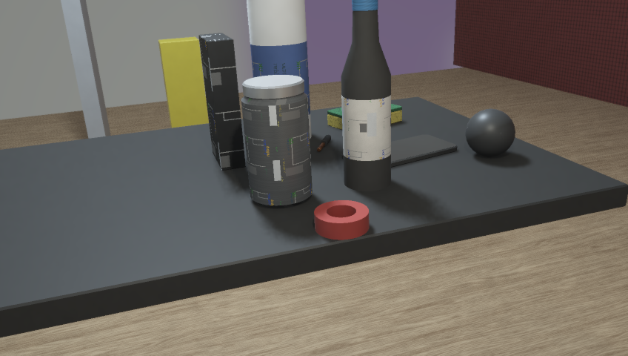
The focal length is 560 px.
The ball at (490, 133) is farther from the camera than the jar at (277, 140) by 130 mm.
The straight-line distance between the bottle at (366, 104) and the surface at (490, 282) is 1561 mm.
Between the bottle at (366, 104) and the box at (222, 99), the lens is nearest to the bottle.
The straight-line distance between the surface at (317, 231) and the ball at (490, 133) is 306 mm.
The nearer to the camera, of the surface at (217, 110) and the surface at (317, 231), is the surface at (317, 231).
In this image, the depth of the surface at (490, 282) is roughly 2024 mm.
